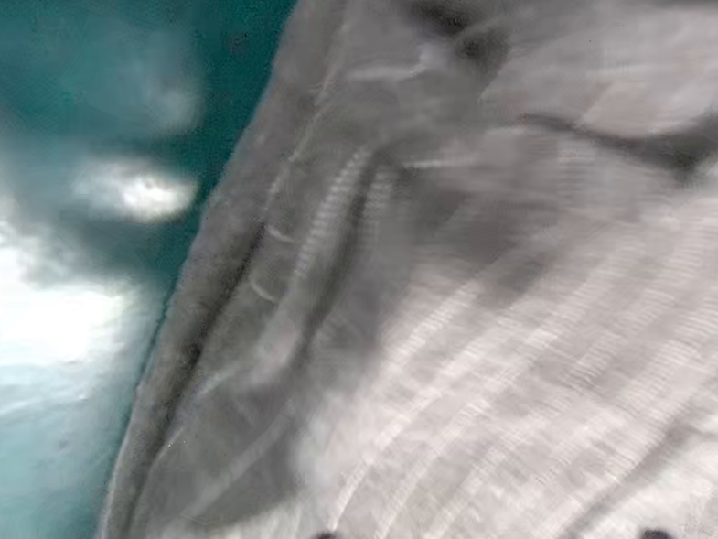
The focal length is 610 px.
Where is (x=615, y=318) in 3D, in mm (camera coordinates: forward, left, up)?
(130, -58, -10)

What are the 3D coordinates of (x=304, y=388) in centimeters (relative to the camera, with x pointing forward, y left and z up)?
(12.2, 0.9, -2.1)

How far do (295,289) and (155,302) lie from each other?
2.4 cm

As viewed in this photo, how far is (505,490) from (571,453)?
0.060 ft

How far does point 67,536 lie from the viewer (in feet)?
0.459

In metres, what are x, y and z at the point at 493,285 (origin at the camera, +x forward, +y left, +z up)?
(0.120, -0.027, -0.003)

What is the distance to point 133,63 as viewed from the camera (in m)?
0.095

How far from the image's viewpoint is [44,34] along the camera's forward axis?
90 millimetres

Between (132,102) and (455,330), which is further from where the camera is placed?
(455,330)

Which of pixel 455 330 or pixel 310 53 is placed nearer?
pixel 310 53

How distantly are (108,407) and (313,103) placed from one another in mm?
65

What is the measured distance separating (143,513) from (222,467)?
0.018 metres

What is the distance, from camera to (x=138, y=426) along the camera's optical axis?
0.125m

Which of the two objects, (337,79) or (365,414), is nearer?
(337,79)

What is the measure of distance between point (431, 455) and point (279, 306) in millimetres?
53

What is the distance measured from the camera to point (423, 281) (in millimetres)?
118

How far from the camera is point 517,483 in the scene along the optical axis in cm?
14.8

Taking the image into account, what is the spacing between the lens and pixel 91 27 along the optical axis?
0.091m

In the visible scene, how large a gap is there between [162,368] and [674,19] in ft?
0.353

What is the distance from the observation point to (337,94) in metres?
0.101

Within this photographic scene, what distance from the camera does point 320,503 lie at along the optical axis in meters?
0.135
